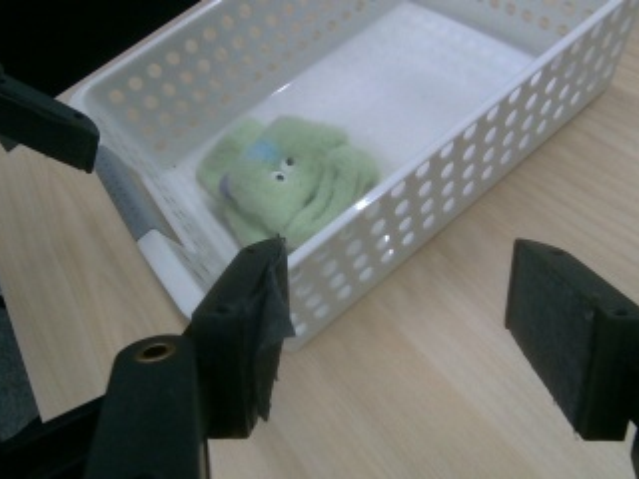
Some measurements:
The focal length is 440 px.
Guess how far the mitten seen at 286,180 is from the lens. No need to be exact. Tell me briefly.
Roughly 25 centimeters.
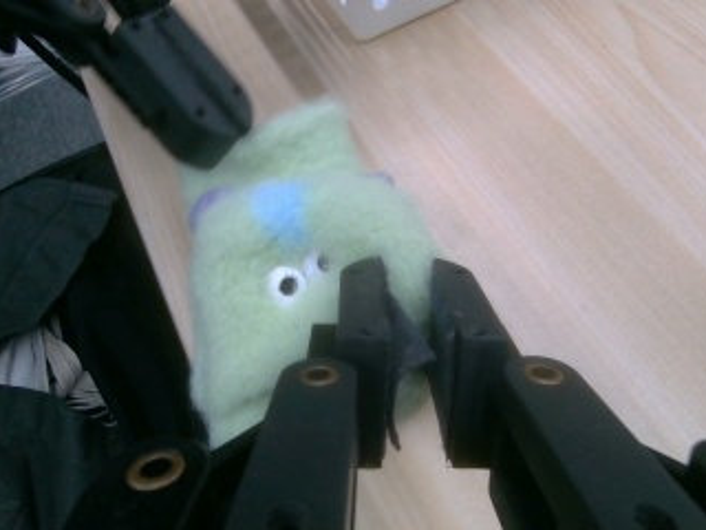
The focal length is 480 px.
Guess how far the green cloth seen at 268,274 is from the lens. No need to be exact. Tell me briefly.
Roughly 10 centimeters.
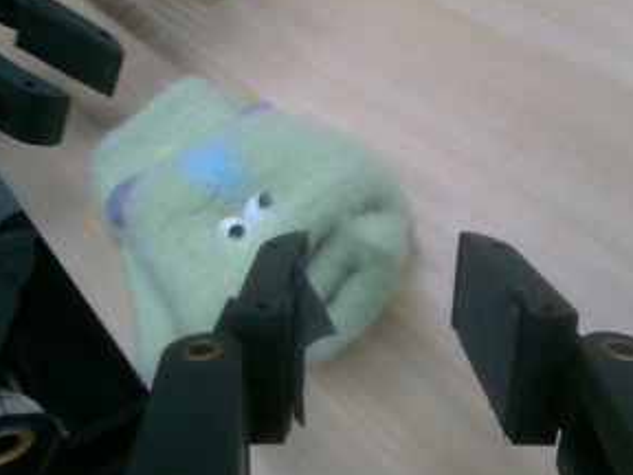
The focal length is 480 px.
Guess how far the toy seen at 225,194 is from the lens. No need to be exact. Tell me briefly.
Roughly 12 centimeters.
